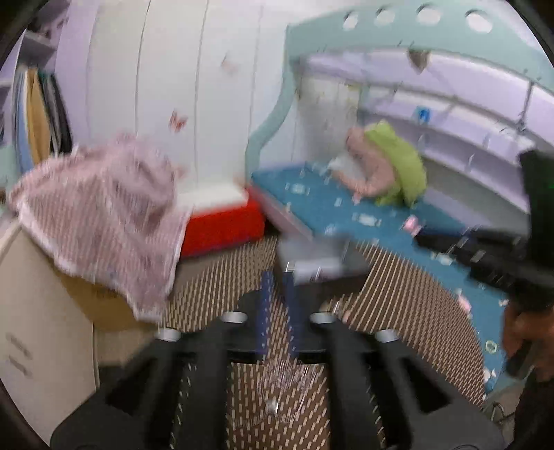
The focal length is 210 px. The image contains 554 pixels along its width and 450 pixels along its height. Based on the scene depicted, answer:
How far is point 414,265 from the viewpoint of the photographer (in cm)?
41.4

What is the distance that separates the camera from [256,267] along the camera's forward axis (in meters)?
0.398

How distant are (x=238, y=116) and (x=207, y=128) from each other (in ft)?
0.768

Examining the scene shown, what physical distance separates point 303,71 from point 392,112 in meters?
0.867

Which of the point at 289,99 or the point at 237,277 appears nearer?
the point at 237,277

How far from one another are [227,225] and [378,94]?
1.803m

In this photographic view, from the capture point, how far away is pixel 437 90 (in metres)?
1.079

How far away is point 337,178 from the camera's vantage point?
153.8cm

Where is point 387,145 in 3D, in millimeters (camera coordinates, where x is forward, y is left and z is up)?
(1254, -756, 530)

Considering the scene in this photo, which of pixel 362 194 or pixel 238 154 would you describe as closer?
pixel 362 194

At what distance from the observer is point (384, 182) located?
124.6 cm

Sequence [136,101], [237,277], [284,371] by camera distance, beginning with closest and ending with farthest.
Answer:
1. [284,371]
2. [237,277]
3. [136,101]

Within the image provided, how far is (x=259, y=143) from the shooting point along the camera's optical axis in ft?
4.962

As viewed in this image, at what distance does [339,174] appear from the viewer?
1511 mm

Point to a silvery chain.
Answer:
(277,380)

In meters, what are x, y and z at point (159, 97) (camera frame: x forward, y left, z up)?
(1.004, 0.738, 0.784)

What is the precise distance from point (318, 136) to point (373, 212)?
89.4 cm

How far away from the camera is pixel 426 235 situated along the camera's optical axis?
0.157 meters
